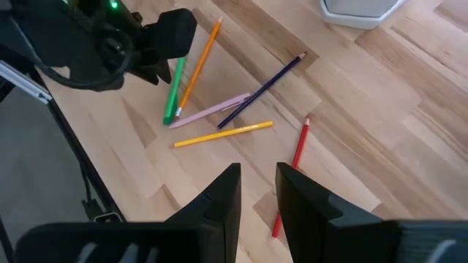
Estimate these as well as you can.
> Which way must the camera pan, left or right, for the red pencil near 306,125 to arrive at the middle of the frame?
Right.
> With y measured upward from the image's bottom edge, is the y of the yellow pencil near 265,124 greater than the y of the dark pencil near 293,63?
No.
